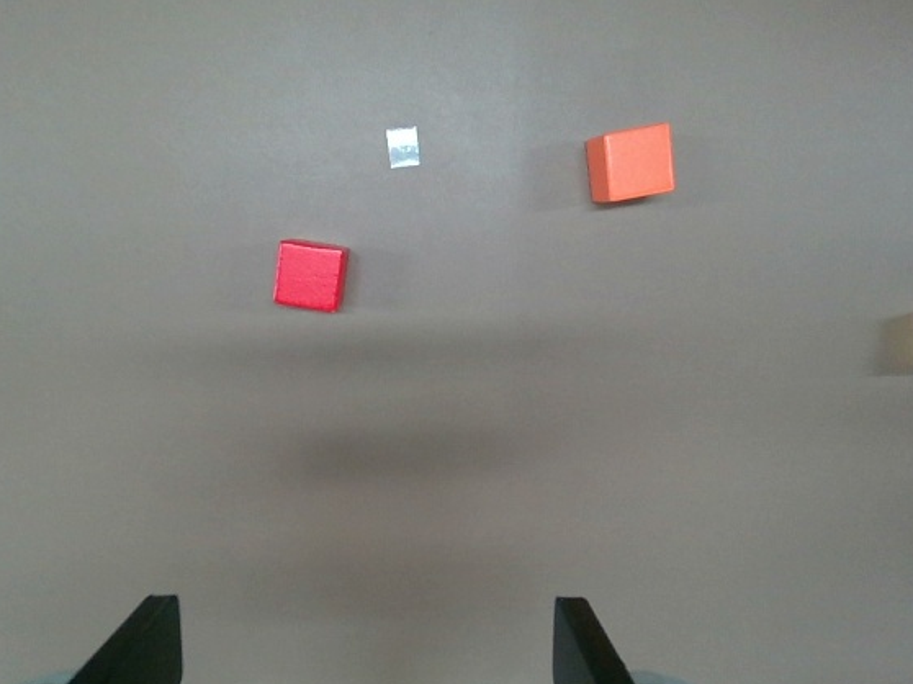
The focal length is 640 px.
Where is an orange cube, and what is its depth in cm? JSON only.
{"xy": [632, 164], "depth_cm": 46.4}
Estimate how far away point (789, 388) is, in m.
0.552
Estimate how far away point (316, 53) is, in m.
0.483
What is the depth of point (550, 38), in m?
0.482
